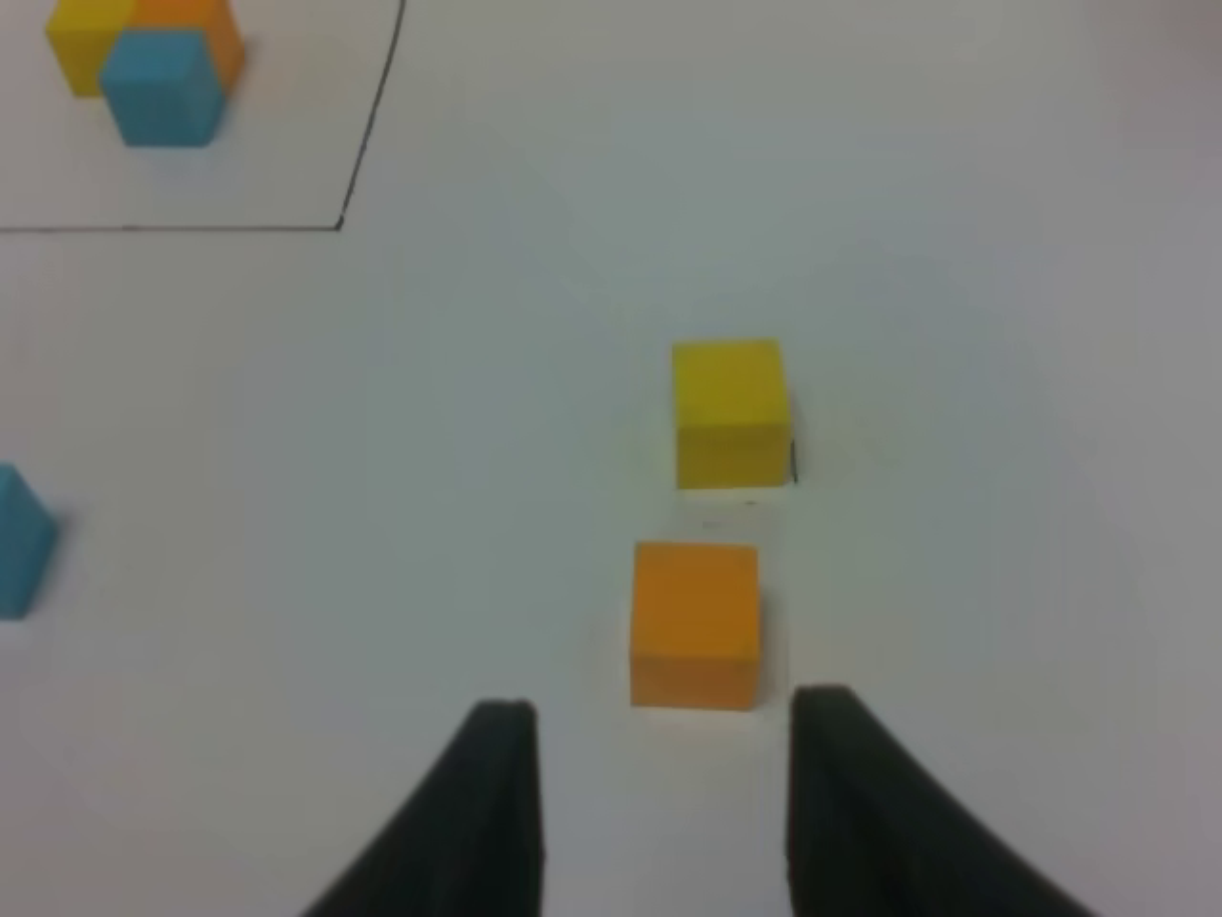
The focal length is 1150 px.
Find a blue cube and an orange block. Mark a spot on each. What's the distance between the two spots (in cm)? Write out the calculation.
Blue cube: at (163, 90), depth ≈ 53.2 cm
Orange block: at (694, 650), depth ≈ 35.6 cm
Difference in the image plane ≈ 32.4 cm
Depth difference = 53.2 - 35.6 = 17.6 cm
Straight-line distance = √(difference in the image plane² + depth difference²) = √(32.4² + 17.6²) = 36.9 cm
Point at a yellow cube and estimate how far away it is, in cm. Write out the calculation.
Position in the image: (732, 402)
Edges: (730, 340), (735, 485)
Size in the image = √((735 - 730)² + (485 - 340)²) = 145 px
Real size ≈ 5.4 cm
Distance = focal length × real size / size in the image = 1150 × 5.4 / 145 = 42.8 cm
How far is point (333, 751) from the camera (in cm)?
37.4
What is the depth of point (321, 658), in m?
0.394
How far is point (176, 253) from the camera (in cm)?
51.9
